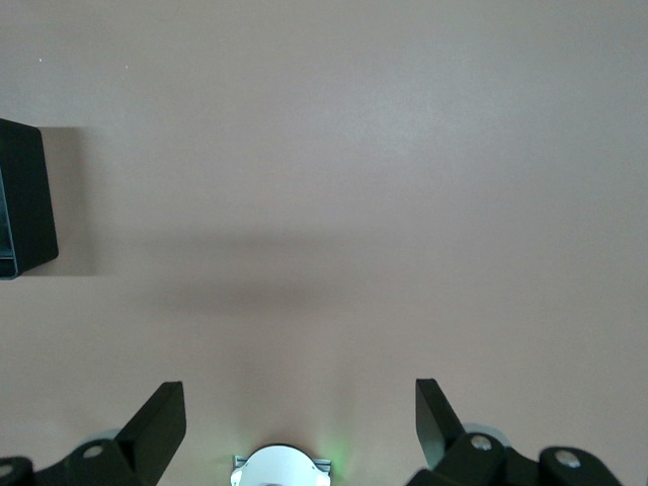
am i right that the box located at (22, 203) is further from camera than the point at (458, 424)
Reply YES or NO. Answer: YES
